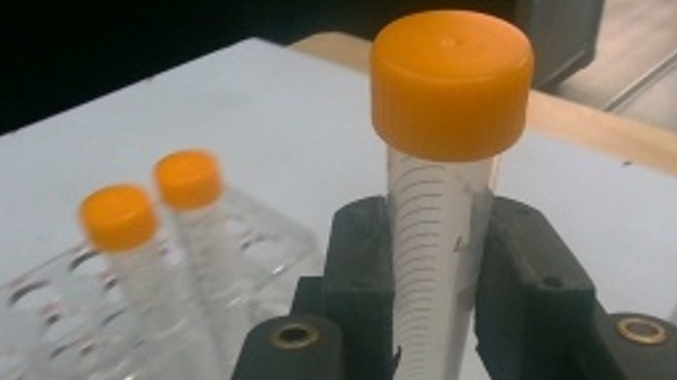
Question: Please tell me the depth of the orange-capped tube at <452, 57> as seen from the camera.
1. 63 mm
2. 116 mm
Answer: 1

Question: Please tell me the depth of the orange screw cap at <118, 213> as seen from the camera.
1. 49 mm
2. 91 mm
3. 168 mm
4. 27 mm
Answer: 3

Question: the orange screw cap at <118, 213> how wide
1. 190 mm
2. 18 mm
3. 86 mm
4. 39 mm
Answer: 2

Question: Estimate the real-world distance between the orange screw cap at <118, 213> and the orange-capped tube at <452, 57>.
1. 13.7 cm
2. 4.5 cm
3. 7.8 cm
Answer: 1

